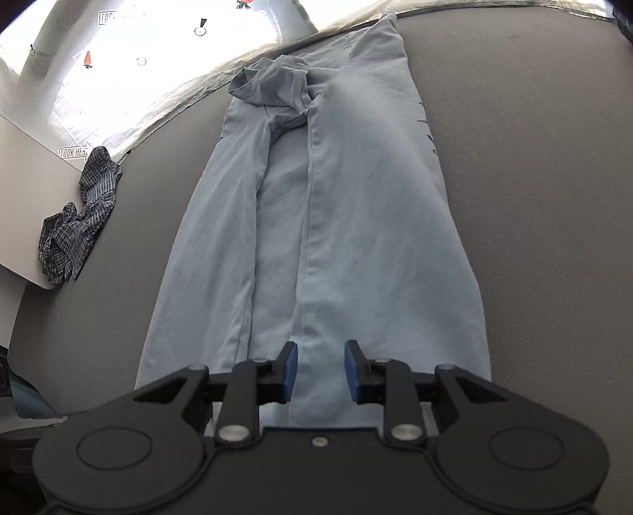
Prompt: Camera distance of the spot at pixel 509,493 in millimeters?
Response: From the lens, the spot at pixel 509,493 is about 33 millimetres away.

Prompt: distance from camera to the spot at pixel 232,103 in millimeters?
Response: The distance between the lens and the spot at pixel 232,103 is 388 millimetres.

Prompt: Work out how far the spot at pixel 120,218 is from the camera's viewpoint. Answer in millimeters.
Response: In this image, the depth of the spot at pixel 120,218 is roughly 470 millimetres.

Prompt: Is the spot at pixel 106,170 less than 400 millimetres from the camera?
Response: no

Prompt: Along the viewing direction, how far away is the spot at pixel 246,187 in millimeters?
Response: Looking through the camera, the spot at pixel 246,187 is about 265 millimetres away.

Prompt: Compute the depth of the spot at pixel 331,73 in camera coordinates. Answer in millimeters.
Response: In this image, the depth of the spot at pixel 331,73 is roughly 292 millimetres.

